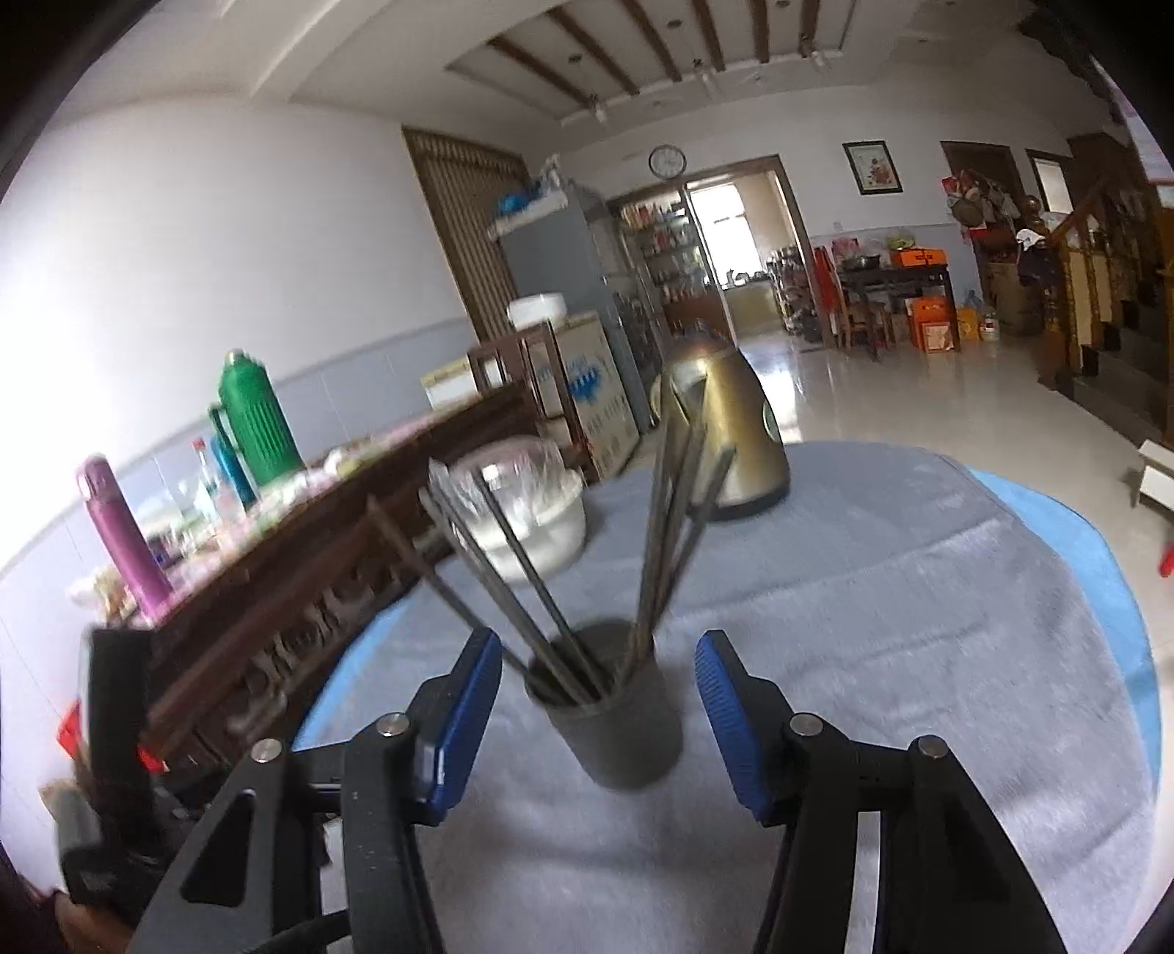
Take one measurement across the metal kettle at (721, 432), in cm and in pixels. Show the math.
Actual size ≈ 22.2 cm
Endpoints: (688, 339), (751, 515)
Apparent size = √((751 - 688)² + (515 - 339)²) = 187 px
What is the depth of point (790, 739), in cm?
7.8
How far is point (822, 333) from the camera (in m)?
3.723
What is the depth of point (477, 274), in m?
2.515
